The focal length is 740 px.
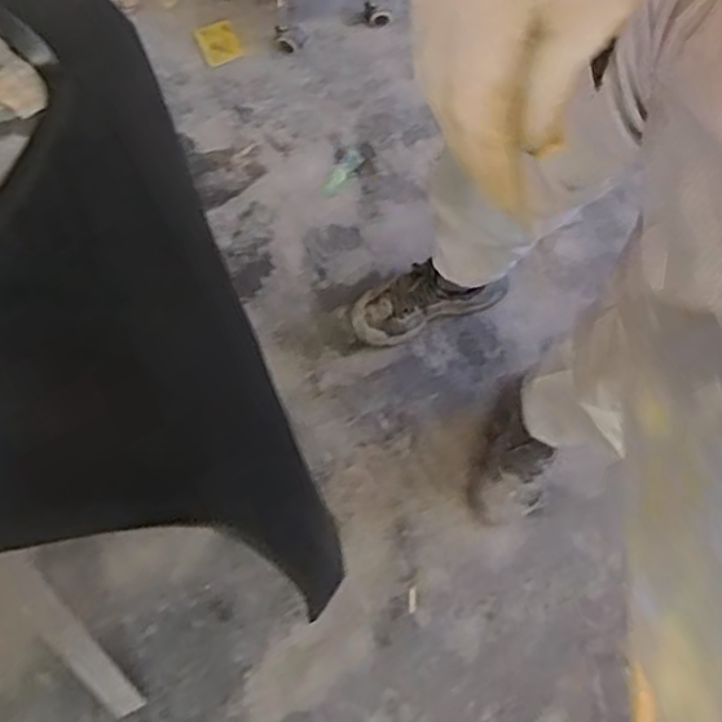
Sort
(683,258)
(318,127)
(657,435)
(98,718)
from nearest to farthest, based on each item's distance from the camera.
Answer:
(657,435)
(683,258)
(98,718)
(318,127)

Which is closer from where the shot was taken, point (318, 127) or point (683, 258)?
point (683, 258)

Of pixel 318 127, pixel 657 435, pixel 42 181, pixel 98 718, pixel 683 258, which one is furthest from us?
pixel 318 127

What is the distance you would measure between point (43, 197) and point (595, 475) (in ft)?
3.204

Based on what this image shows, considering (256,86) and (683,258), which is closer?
(683,258)

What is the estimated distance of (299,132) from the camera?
4.567 ft

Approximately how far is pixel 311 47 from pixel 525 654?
1144 millimetres

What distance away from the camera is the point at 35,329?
437 mm

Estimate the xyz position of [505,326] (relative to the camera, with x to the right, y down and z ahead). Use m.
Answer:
(0.257, -0.070, 1.287)

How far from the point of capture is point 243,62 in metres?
1.420

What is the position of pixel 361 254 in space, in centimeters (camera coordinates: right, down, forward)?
(0.6, -20.3, 132.8)

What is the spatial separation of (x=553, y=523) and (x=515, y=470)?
103 millimetres

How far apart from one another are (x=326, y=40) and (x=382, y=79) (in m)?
0.141

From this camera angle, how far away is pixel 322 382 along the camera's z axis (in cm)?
127.2

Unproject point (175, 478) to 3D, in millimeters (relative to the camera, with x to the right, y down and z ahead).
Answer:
(-117, 69, 512)

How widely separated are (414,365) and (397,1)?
781 millimetres

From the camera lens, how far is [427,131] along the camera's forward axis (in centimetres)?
138.5

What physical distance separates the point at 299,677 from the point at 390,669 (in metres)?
0.129

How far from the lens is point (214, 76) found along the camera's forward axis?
142.0 cm

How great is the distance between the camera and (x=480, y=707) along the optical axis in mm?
1168

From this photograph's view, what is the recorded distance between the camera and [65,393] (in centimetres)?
45.2

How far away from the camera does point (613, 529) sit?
47.53 inches

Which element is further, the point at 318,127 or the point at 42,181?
the point at 318,127
